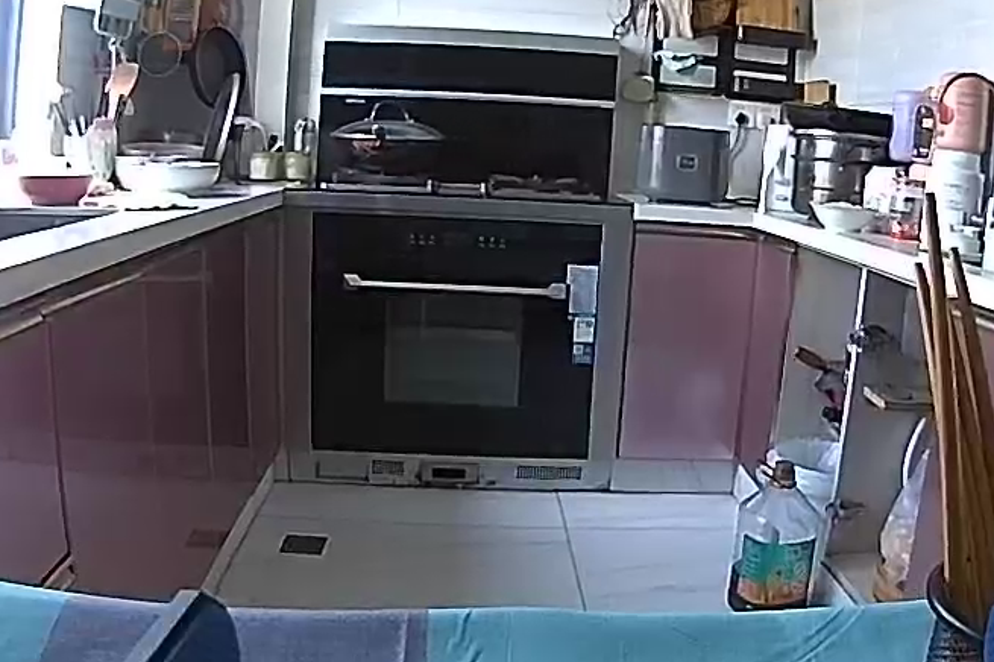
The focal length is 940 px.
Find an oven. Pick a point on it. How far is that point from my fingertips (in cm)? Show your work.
Where the fingertips would meet: at (609, 573), depth ≈ 13.1 cm
Oven: at (462, 327), depth ≈ 242.4 cm
Ahead = object depth - fingertip depth = 242.4 - 13.1 = 229.3 cm
Right of the fingertips ≈ -38.9 cm
Down from the fingertips ≈ -4.3 cm
Distance = √(ahead² + right² + down²) = √(229.3² + (-38.9)² + (-4.3)²) = 232.6 cm
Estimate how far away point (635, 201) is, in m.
2.518
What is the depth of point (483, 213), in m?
2.369
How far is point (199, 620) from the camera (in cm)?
9.9
